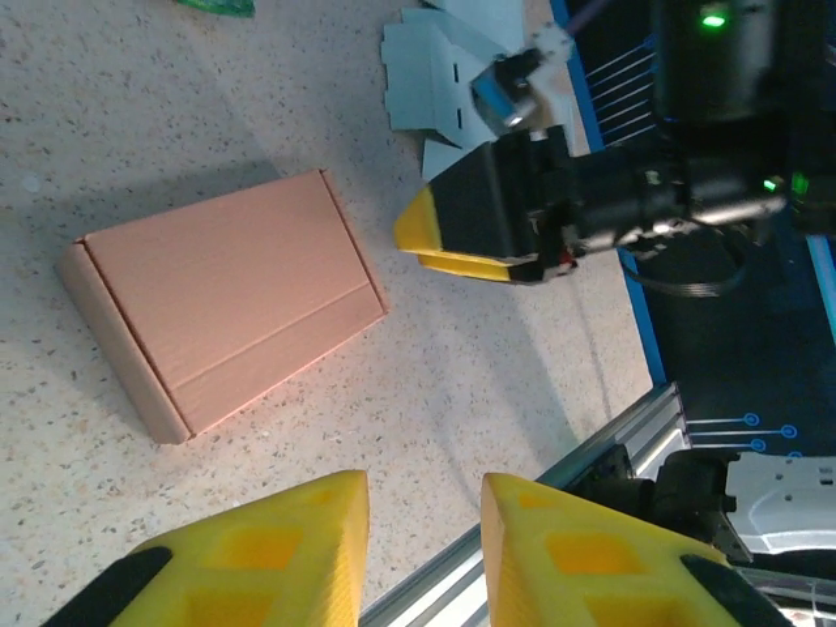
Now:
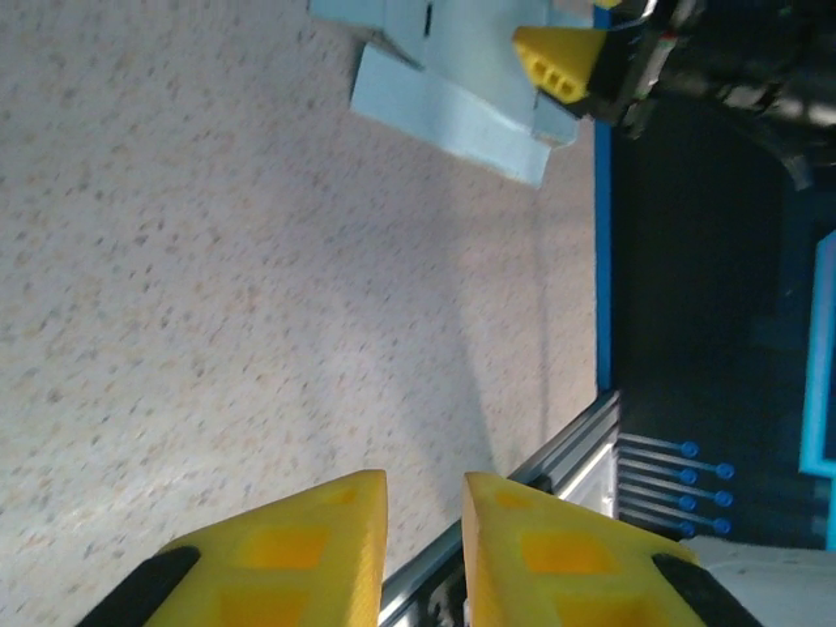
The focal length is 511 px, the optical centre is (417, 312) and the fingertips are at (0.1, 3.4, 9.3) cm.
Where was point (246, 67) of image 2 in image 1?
[364, 163]
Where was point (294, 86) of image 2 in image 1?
[390, 170]
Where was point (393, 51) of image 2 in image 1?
[443, 139]
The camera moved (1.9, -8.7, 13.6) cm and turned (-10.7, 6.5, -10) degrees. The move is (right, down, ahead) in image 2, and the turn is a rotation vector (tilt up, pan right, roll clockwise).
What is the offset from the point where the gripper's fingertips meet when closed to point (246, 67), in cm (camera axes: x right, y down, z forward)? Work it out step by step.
Same point in image 1: (364, 163)
Lens distortion: small
Corrected for the turn = (364, 163) rotated by (10.7, -6.5, 10) degrees = (336, 36)
Parallax in x = 336 − 246 = 90 px
Pixels from centre = 336 − 417 = -81 px
Depth = (focal length × move right − pixels from centre × move ahead) ÷ parallax = (511 × 1.9 − (-81) × 13.6) ÷ 90 = (970.9 − (-1101.6)) ÷ 90 = 2072.5 ÷ 90 = 23.0 cm
Right of the camera ≈ -7.8 cm
Down from the camera ≈ -11.2 cm
Offset = (right, down, depth) − fingertips = (-7.8, -11.2, 23.0) − (0.1, 3.4, 9.3) = (-7.9, -14.6, 13.7) cm
Between the fingers? no
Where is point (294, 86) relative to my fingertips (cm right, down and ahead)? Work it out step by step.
Same point in image 1: (390, 170)
Lens distortion: small
Corrected for the turn = (390, 170) rotated by (10.7, -6.5, 10) degrees = (363, 50)
Parallax in x = 363 − 294 = 69 px
Pixels from centre = 363 − 417 = -54 px
Depth = (focal length × move right − pixels from centre × move ahead) ÷ parallax = (511 × 1.9 − (-54) × 13.6) ÷ 69 = (970.9 − (-734.4)) ÷ 69 = 1705.3 ÷ 69 = 24.7 cm
Right of the camera = (x − centre x) × depth ÷ focal length = (294 − 417) × 24.7 ÷ 511 = -5.9 cm
Down from the camera = (y − centre y) × depth ÷ focal length = (86 − 312) × 24.7 ÷ 511 = -10.9 cm
Offset = (right, down, depth) − fingertips = (-5.9, -10.9, 24.7) − (0.1, 3.4, 9.3) = (-6.0, -14.3, 15.4) cm
Between the fingers? no
